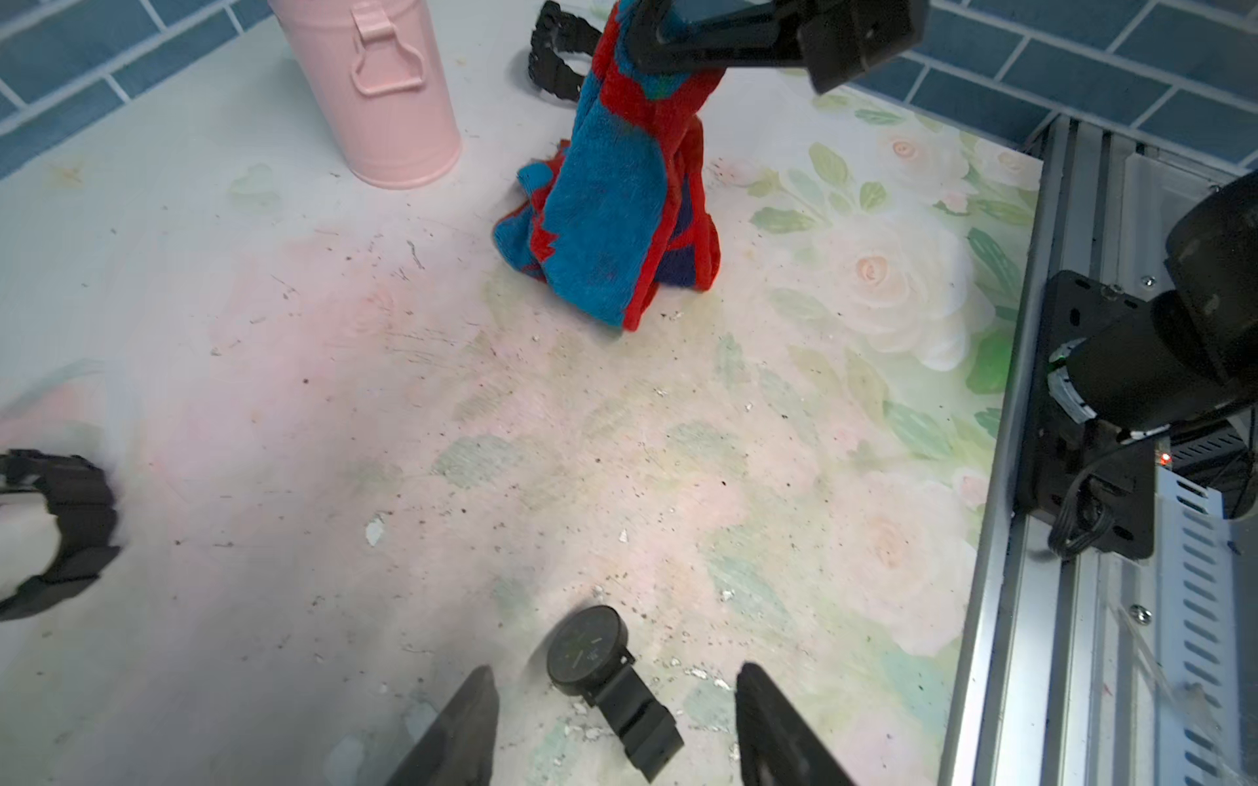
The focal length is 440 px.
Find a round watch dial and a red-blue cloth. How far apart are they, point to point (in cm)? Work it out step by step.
Round watch dial: at (587, 645), depth ≈ 19.9 cm
Red-blue cloth: at (609, 233), depth ≈ 24.0 cm
Difference in the image plane ≈ 19.1 cm
Depth difference = 24.0 − 19.9 = 4.1 cm
Total distance = √(difference in the image plane² + depth difference²) = √(19.1² + 4.1²) = 19.5 cm
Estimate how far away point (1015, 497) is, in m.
0.27
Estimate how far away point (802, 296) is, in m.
0.32
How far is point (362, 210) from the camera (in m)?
0.33
